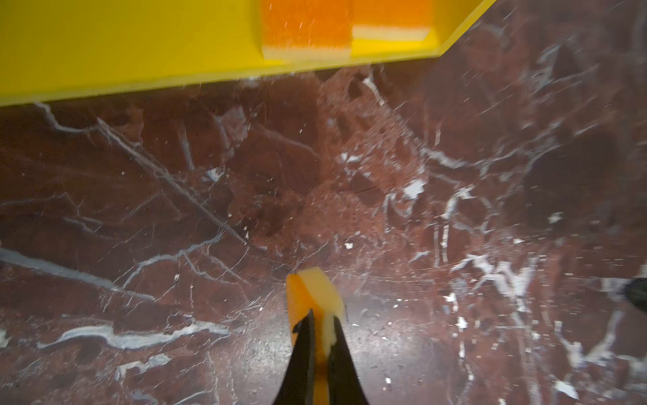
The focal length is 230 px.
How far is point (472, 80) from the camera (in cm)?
22.4
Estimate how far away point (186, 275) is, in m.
0.176
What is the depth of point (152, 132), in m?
0.177
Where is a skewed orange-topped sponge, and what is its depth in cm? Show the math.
Location: (306, 28)
Edge pixels: (262, 30), (351, 30)
Apparent span = 351 - 262 = 89 px
Physical span: about 6.7 cm
Distance from the camera = focal length * physical span / apparent span = 230 * 6.7 / 89 = 17.3 cm
